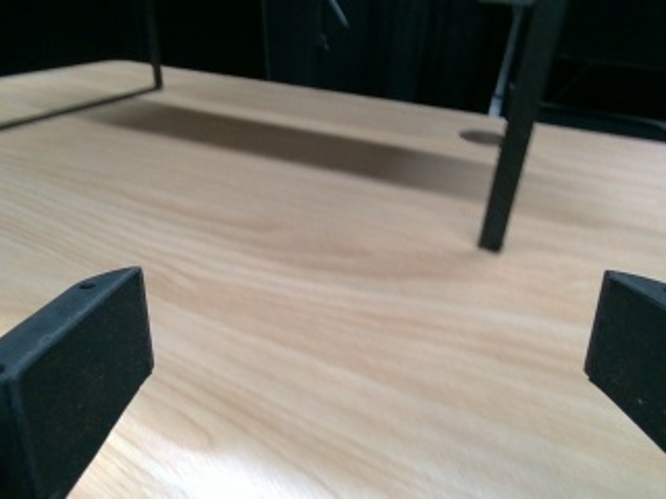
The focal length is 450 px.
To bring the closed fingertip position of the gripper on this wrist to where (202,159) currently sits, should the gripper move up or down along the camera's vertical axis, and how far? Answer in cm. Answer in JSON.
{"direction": "up", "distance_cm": 8.6}

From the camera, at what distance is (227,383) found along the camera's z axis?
180 mm

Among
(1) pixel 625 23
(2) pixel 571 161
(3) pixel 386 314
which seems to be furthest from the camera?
(1) pixel 625 23

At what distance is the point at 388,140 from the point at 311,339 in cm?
33.4

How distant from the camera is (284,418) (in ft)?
0.55

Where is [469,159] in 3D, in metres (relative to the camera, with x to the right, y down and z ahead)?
(0.136, -0.091, 0.455)

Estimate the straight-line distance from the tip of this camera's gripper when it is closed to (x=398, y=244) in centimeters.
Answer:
18.1

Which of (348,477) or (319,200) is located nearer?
(348,477)

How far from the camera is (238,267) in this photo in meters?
0.25

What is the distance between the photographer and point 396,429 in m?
0.17

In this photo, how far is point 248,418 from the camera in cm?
16.6

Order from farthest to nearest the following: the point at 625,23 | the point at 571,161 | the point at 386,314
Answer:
the point at 625,23 → the point at 571,161 → the point at 386,314

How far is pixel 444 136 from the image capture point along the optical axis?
0.53 metres

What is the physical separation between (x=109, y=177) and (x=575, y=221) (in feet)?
1.18

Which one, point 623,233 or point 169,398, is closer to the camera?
point 169,398

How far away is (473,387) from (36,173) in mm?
348

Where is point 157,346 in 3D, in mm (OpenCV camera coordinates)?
(-76, 42, 193)

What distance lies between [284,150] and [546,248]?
0.823ft

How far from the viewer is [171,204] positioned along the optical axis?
0.31 m

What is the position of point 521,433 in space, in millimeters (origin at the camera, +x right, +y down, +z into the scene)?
(71, 69, 170)

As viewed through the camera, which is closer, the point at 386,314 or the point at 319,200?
the point at 386,314

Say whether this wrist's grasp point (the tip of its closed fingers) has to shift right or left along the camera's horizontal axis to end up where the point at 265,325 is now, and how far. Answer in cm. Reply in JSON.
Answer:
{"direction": "left", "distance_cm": 3.9}

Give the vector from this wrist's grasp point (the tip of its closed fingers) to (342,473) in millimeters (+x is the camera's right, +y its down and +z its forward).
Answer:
(-4, 68, 38)

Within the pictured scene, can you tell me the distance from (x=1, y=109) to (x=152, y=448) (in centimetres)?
50.7

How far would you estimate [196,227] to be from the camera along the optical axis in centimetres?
28.9

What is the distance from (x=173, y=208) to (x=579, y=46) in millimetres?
1150

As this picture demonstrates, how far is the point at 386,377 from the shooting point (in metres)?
0.19
